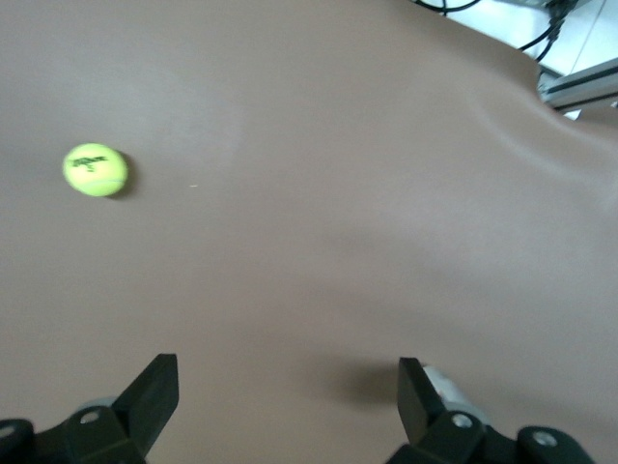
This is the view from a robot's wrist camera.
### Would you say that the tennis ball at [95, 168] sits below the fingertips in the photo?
nope

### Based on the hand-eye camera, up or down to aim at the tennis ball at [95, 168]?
up

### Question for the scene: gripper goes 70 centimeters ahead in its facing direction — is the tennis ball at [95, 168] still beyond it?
nope

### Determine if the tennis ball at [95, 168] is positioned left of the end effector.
yep

